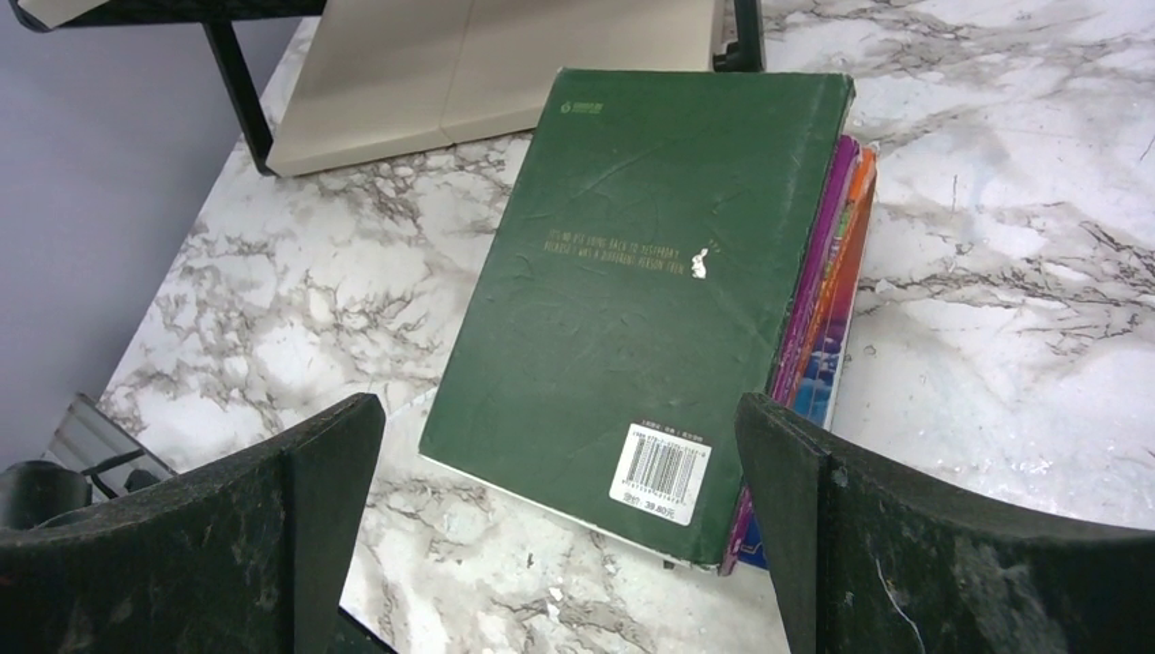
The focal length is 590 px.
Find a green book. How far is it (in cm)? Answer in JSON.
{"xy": [623, 327], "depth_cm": 26.0}
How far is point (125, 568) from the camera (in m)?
0.064
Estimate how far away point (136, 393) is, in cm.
62.7
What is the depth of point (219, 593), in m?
0.081
